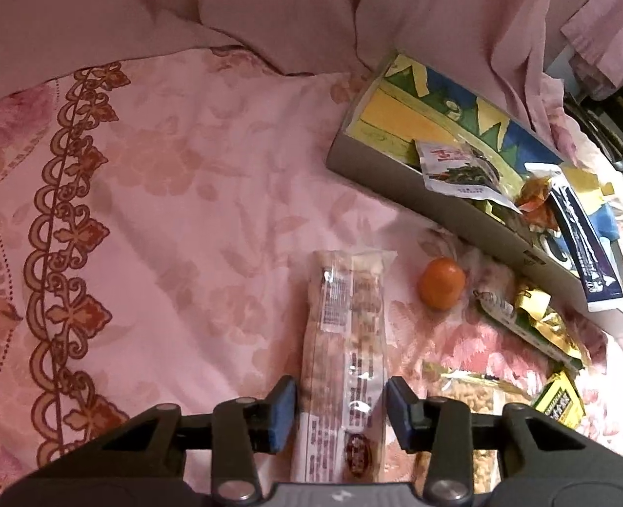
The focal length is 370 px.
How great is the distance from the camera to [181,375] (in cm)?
15.5

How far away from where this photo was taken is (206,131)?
24.0 cm

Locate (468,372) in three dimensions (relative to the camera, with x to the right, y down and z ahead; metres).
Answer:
(0.100, 0.075, 0.208)

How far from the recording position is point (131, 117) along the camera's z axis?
0.22 m

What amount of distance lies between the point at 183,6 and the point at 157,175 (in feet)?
0.83

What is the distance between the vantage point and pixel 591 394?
0.816ft

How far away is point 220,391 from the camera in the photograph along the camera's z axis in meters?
0.16

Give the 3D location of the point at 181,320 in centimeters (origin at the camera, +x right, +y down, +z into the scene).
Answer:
(-6.5, 3.1, 17.0)

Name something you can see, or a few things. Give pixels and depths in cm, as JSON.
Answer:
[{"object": "pink floral bedspread", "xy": [170, 201], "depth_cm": 20.1}]

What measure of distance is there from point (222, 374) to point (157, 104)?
200mm

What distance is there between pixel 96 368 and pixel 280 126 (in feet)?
0.69

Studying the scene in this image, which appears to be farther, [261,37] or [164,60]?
[261,37]

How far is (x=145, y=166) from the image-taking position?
20.7 cm

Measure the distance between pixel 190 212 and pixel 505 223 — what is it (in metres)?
0.22

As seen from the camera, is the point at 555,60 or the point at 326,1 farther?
the point at 555,60

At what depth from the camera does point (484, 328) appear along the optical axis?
242mm

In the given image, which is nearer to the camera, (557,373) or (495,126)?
(557,373)

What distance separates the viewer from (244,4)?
330mm
